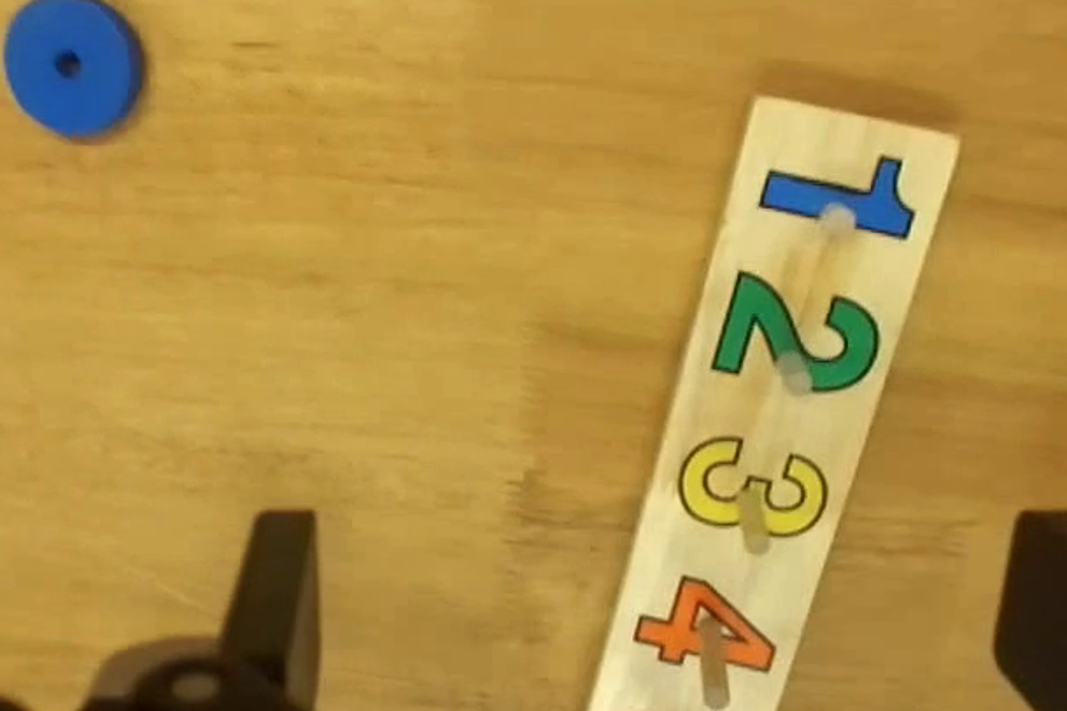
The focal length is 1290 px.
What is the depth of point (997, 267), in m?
0.346
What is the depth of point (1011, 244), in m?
0.344
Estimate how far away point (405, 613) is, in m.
0.402
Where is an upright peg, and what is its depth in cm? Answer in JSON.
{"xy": [715, 666], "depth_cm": 38.8}
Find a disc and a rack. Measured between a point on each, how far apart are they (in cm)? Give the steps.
Disc: at (72, 86), depth ≈ 36.1 cm
Rack: at (770, 419), depth ≈ 36.3 cm
Gap across the image ≈ 21.7 cm
Depth gap = 36.3 - 36.1 = 0.2 cm
Total distance = sqrt(gap across the image^2 + depth gap^2) = sqrt(21.7^2 + 0.2^2) = 21.7 cm
